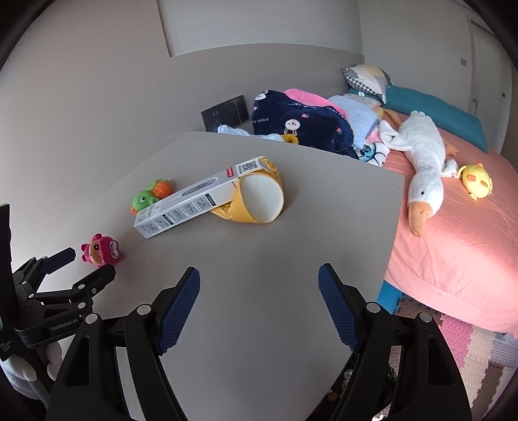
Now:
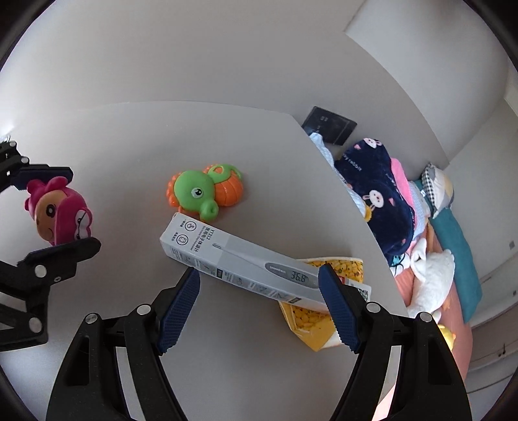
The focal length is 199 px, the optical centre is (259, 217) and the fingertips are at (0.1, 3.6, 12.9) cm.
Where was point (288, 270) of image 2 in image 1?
[194, 188]
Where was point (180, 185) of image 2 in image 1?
[134, 202]
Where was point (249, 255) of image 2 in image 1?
[173, 197]
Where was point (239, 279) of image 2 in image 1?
[175, 212]
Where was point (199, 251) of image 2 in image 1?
[151, 215]
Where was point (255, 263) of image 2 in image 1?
[177, 198]
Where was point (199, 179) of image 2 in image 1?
[142, 193]
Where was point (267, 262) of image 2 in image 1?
[182, 192]
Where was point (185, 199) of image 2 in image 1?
[138, 206]
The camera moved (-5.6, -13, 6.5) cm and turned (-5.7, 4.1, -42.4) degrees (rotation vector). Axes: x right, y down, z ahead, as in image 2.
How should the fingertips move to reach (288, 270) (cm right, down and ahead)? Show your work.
In image 1: (194, 188)
Lens distortion: small
Without the rotation = (194, 188) rotated by (5.7, -4.1, 42.4) degrees = (223, 125)
Parallax in y = 125 − 270 = -145 px
Pixels from centre = 125 − 217 = -92 px
Depth = (focal length × move down − pixels from centre × move ahead) / parallax = (199 × (-13) − (-92) × 6.5) / (-145) = (-2587 − (-598)) / (-145) = -1989 / (-145) = 13.7 cm
Right of the camera ≈ 2.1 cm
Down from the camera ≈ 3.8 cm
Offset = (right, down, depth) − fingertips = (2.1, 3.8, 13.7) − (0.1, 3.6, 12.9) = (2.0, 0.2, 0.8) cm
Between the fingers? maybe
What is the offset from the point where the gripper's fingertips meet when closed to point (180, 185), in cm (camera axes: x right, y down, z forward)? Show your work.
In image 1: (134, 202)
Lens distortion: too large to triangulate
Depth ≈ 15.0 cm
Right of the camera ≈ -6.3 cm
Down from the camera ≈ -2.6 cm
Offset = (right, down, depth) − fingertips = (-6.3, -2.6, 15.0) − (0.1, 3.6, 12.9) = (-6.4, -6.2, 2.1) cm
Between the fingers? no
